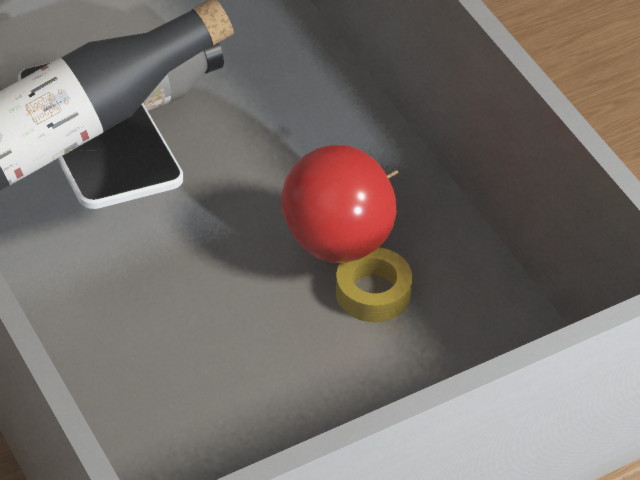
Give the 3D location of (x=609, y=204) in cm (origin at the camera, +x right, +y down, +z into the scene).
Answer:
(18.6, -2.3, 126.8)

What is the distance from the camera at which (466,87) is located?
1396 millimetres

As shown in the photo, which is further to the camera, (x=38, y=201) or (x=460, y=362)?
(x=38, y=201)

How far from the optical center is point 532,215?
137.5 centimetres

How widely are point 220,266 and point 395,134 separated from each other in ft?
0.609

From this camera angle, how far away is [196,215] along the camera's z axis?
1.446 meters

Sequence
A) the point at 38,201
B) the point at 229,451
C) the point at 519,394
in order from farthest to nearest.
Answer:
the point at 38,201 > the point at 229,451 > the point at 519,394

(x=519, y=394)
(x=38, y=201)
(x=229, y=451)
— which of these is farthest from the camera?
(x=38, y=201)

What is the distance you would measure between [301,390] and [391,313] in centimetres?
8.9

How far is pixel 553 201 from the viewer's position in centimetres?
133.8

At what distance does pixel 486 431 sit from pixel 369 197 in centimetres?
22.6

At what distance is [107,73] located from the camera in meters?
1.360

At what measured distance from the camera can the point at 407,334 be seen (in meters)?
1.378

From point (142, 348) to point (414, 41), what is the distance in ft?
0.998

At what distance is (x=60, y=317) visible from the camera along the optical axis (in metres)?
1.381

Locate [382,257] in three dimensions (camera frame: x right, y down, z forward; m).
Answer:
(0.044, 0.012, 1.399)

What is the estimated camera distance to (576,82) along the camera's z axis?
155.0cm

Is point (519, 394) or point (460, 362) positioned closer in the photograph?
point (519, 394)

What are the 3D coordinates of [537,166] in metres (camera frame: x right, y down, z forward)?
(0.148, -0.050, 1.341)

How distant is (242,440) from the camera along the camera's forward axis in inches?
51.83

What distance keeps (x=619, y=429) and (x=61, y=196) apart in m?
0.453

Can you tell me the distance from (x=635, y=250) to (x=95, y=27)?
1.723 ft

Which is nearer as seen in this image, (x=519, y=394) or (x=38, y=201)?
(x=519, y=394)
